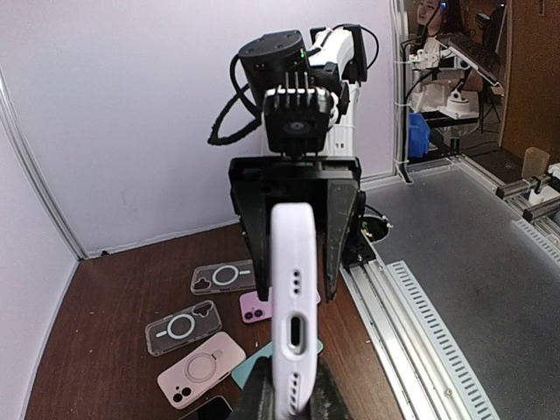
Q1. How far is the spot at column 407, row 187 beyond the spot at column 397, row 31 as seen from the camera? A rough figure will do.
A1. 18 centimetres

Q2. Guess how far the spot at column 485, row 298 is from the lens. A rough figure will do.
A2. 44 centimetres

Q3. How far does the spot at column 155, row 221 lie from the point of view of this shot? A rough figure will do.
A3. 78 centimetres

Q4. Please estimate how far the spot at column 407, row 187 lies from the spot at column 106, row 311. A rough figure will do.
A4. 83 centimetres

Q5. Tell me: the spot at column 276, row 73 or the spot at column 106, row 311, which is nearer the camera?
A5. the spot at column 276, row 73

Q6. How far away from the viewer does the spot at column 241, row 276 sit? A rough figure will do.
A6. 59 centimetres

Q7. How much is the distance from the spot at column 241, row 276 to the spot at column 276, row 73? A rough figure will do.
A7. 45 centimetres

Q8. Find the real distance, not the image one, between the spot at column 397, row 31 and the spot at column 485, row 298. A rough figure will do.
A8. 63 centimetres

